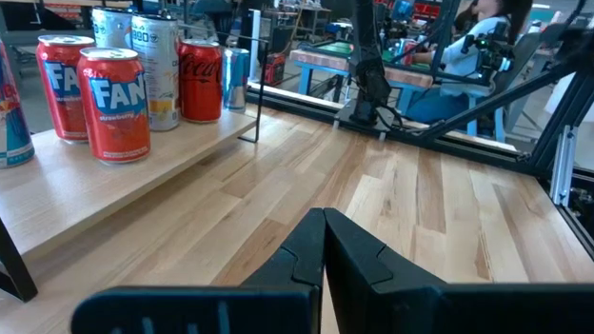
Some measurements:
Query: Which one's further back, point [23, 13] or point [509, 35]?
Result: point [23, 13]
Query: Does the camera see point [150, 216] from a shorter distance than point [364, 108]? Return a boolean.
Result: true
Query: Could you check which is nearer to the camera, point [571, 99] or point [76, 26]?
Result: point [571, 99]
Query: depth of point [281, 218]
A rough figure will do.
Result: about 39 centimetres
Query: I need the actual distance from point [364, 108] to point [150, 216], not the on-screen one. A rough figure will do.
Result: about 50 centimetres
